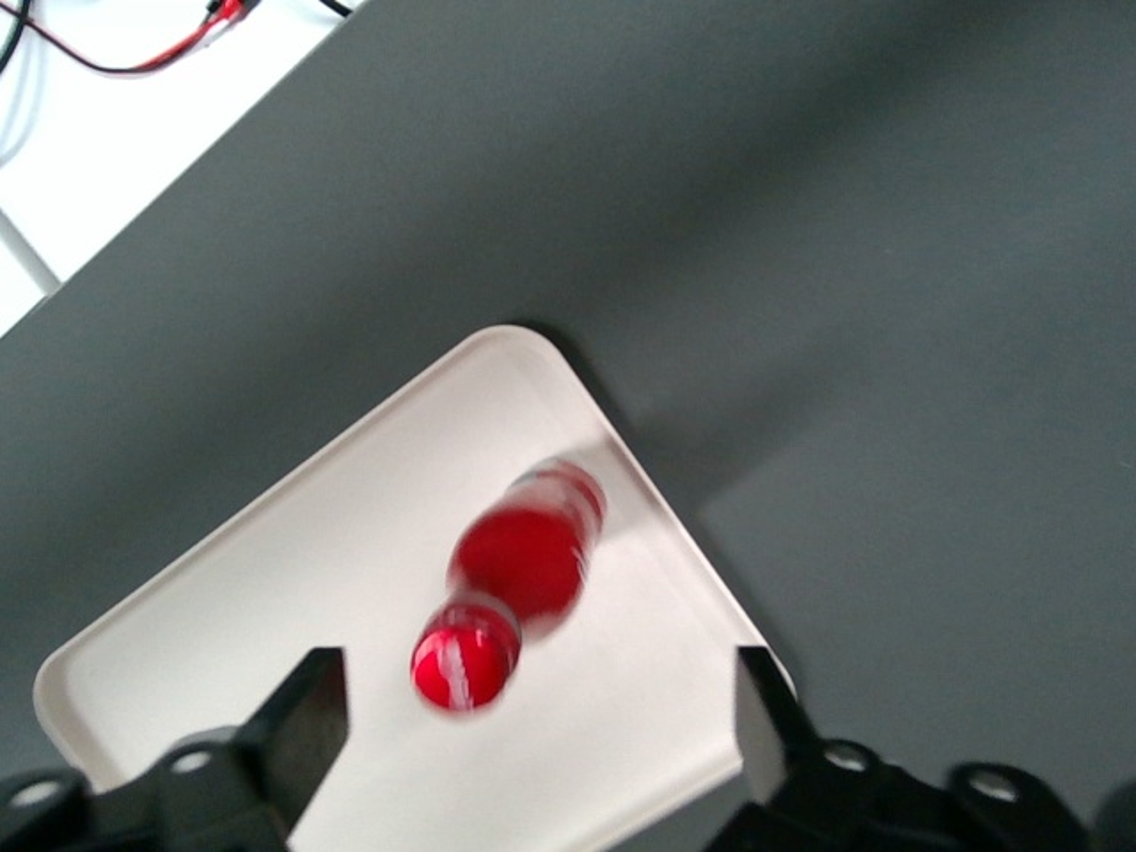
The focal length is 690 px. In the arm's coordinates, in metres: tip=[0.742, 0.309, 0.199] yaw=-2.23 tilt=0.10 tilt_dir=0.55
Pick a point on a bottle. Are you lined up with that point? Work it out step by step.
Bottle: pixel (517, 572)
Where the gripper would land: (579, 540)
Error right in the image: about -0.017 m
Error up in the image: about -0.002 m
Image right, in the arm's axes = (cos(yaw), sin(yaw)) = (cos(-2.23), sin(-2.23)) = (-0.612, -0.790)
Image up, in the arm's axes = (-sin(yaw), cos(yaw)) = (0.790, -0.612)
Move = error right * image right + error up * image up = -0.017 * (-0.612, -0.790) + (-0.002) * (0.790, -0.612) = (0.009, 0.015) m
Target = tip + move = (0.742, 0.309) + (0.009, 0.015) = (0.751, 0.324) m
Distance to move = sqrt(0.009^2 + 0.015^2) = 0.017 m
Lined up (within 0.02 m)? 0.017 < 0.02, so yes
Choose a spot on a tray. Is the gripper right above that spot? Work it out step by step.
Tray: pixel (268, 622)
Where the gripper would land: (579, 540)
Error right in the image: about -0.186 m
Error up in the image: about -0.073 m
Image right, in the arm's axes = (cos(yaw), sin(yaw)) = (cos(-2.23), sin(-2.23)) = (-0.612, -0.790)
Image up, in the arm's axes = (-sin(yaw), cos(yaw)) = (0.790, -0.612)
Move = error right * image right + error up * image up = -0.186 * (-0.612, -0.790) + (-0.073) * (0.790, -0.612) = (0.056, 0.192) m
Target = tip + move = (0.742, 0.309) + (0.056, 0.192) = (0.798, 0.501) m
Distance to move = sqrt(0.056^2 + 0.192^2) = 0.200 m
Lined up (within 0.02 m)? 0.200 >= 0.02, so no
